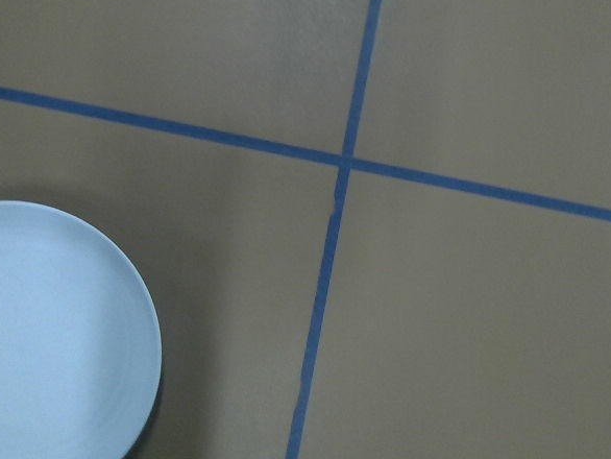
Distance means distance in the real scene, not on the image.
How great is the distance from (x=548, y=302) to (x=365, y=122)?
0.713 ft

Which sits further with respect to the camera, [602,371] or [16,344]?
[602,371]

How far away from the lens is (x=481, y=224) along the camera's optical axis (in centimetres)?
40.1

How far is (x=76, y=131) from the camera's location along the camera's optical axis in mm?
374

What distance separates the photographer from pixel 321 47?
0.390 metres

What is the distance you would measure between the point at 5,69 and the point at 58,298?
0.182 meters

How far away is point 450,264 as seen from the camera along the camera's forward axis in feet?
1.310

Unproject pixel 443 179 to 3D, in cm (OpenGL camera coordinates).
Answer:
(11.5, 4.1, -39.8)

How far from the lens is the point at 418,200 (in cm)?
39.7

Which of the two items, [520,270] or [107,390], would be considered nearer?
[107,390]

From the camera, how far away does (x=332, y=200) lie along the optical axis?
15.39 inches

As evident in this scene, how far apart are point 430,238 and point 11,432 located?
1.167ft

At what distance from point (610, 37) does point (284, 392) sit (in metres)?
0.411

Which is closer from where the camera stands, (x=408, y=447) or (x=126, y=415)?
(x=126, y=415)

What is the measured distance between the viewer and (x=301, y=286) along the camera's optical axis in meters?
0.389

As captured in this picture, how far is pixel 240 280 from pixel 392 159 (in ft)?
0.520

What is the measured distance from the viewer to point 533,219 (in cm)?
40.5

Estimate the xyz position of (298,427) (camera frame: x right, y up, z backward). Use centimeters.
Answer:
(-0.5, -15.9, -38.8)

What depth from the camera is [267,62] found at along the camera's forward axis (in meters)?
0.387

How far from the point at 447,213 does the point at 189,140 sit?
0.718 feet

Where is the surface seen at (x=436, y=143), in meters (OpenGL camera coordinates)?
(0.109, 0.072, -0.398)
